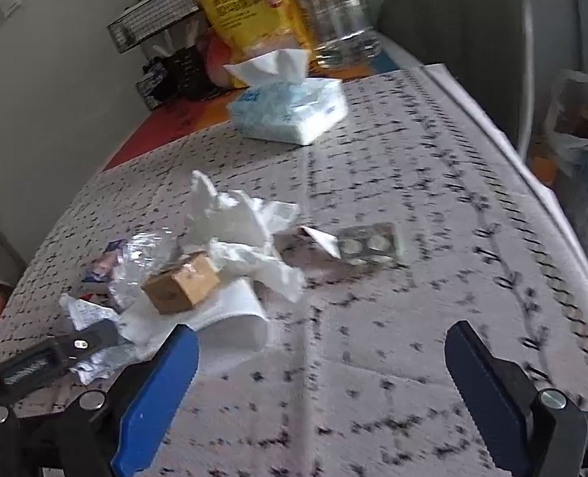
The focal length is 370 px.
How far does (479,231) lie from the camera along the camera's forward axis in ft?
0.808

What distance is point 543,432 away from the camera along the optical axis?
5.8cm

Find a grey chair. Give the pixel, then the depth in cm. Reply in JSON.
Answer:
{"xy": [463, 20], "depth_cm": 72.0}

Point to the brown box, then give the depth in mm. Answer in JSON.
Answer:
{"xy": [181, 283], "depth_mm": 226}

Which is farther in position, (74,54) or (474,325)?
(74,54)

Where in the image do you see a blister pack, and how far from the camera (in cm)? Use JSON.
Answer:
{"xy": [370, 244], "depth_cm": 24.1}

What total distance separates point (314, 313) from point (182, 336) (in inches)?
5.80

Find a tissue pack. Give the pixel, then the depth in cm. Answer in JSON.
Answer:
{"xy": [289, 109], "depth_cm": 41.9}

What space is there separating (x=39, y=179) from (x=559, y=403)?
1.655m

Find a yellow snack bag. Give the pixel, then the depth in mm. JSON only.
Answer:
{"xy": [247, 2], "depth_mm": 637}

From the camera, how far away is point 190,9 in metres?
0.782

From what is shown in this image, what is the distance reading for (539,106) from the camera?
39.36 inches

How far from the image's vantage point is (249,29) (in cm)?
66.4

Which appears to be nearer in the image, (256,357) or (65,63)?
(256,357)

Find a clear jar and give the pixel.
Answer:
[337, 14]

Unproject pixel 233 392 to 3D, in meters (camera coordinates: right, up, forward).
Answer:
(-0.040, -0.099, 0.221)

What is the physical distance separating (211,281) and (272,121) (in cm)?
26.3

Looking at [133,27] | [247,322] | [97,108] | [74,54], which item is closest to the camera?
[247,322]

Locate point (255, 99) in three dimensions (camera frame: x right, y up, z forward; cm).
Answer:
(-5.3, 18.3, 46.1)

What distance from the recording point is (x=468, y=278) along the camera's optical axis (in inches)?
8.73

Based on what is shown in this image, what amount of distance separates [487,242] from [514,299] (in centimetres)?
5.4

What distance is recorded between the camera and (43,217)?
135.6cm

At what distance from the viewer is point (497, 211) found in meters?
0.254
